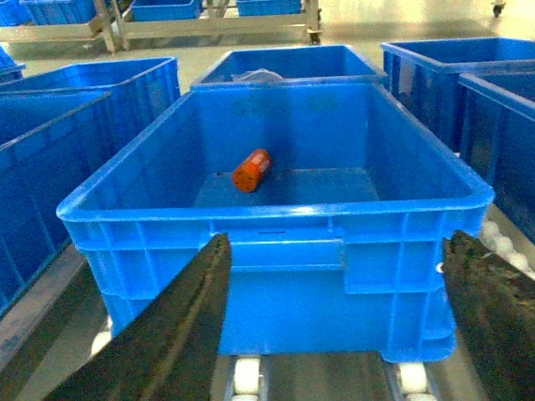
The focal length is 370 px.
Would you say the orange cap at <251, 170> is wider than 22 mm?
Yes.
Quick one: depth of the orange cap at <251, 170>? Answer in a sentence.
The orange cap at <251, 170> sits 603 mm from the camera.
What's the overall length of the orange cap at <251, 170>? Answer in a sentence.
Based on the photo, the length of the orange cap at <251, 170> is estimated at 82 mm.
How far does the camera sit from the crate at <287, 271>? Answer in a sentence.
From the lens, the crate at <287, 271> is about 281 mm away.
